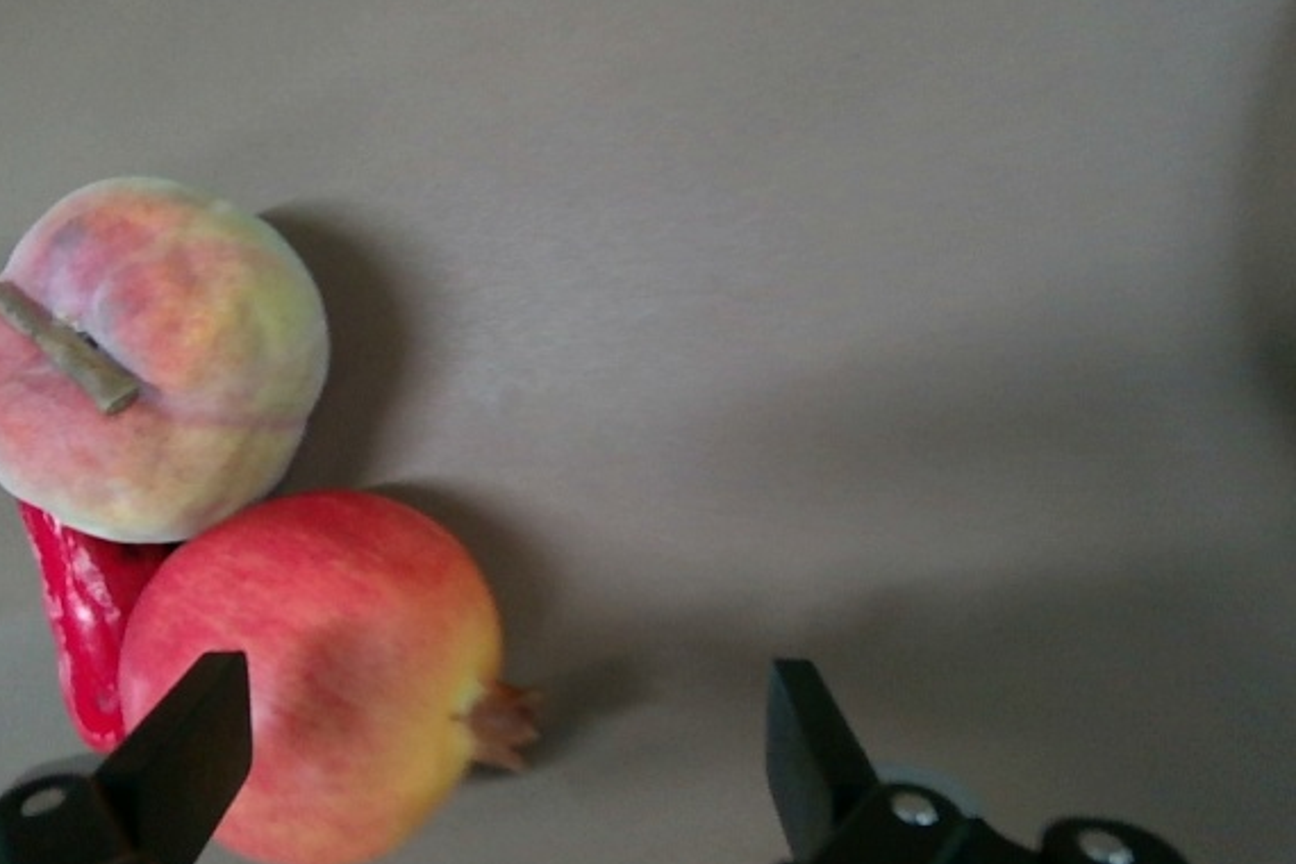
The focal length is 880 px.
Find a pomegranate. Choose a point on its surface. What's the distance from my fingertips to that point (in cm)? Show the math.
Where the fingertips would meet: pixel (516, 676), depth ≈ 16.4 cm
Pomegranate: pixel (317, 683), depth ≈ 16.3 cm
Forward = object depth - fingertip depth = 16.3 - 16.4 = -0.1 cm
Right of the fingertips ≈ -3.7 cm
Down from the fingertips ≈ 0.1 cm
Distance = √(forward² + right² + down²) = √((-0.1)² + (-3.7)² + 0.1²) = 3.7 cm
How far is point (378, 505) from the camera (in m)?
0.192
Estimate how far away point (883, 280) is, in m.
0.203
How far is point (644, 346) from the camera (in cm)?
21.6
